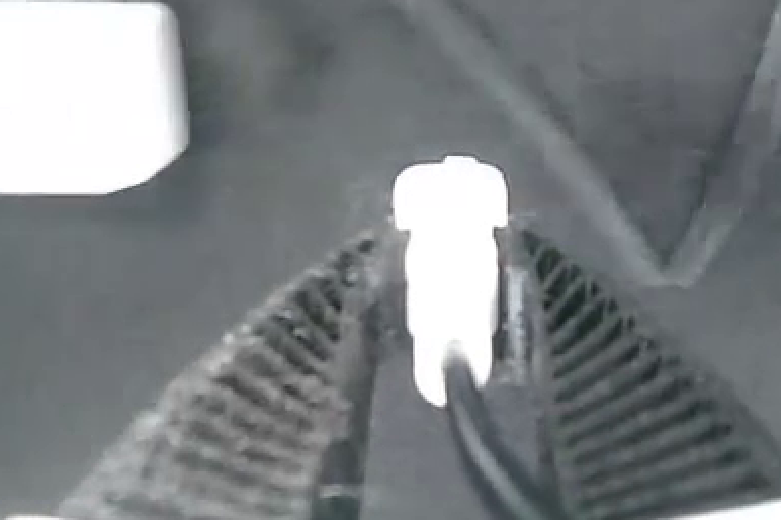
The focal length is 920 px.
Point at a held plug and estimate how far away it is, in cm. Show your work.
Location: (448, 223)
Endpoints: (408, 283), (498, 277)
Apparent size = √((498 − 408)² + (283 − 277)²) = 90 px
Actual size ≈ 1.2 cm
Distance = focal length × actual size / apparent size = 920 × 1.2 / 90 = 12.3 cm
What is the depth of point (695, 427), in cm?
8.9
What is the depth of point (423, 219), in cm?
12.4
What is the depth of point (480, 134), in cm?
17.3
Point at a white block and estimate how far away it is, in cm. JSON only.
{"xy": [17, 96], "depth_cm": 16.0}
